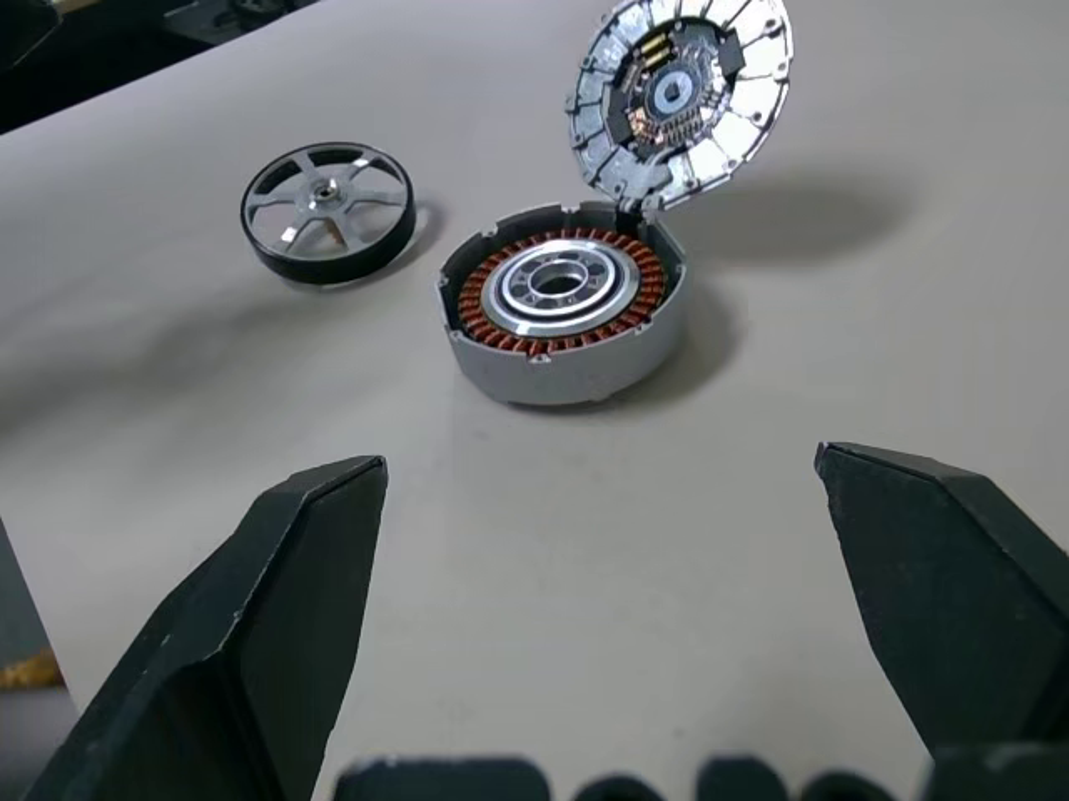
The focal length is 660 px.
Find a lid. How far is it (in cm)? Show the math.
Position in the image: (685, 79)
Opposite edges: (567, 105), (780, 105)
Size in pixels = 780 - 567 = 213 px
Actual size ≈ 8.2 cm
Distance = focal length × actual size / size in pixels = 660 × 8.2 / 213 = 25.4 cm
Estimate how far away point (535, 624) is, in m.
0.180
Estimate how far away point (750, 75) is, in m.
0.230
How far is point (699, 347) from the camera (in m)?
0.240
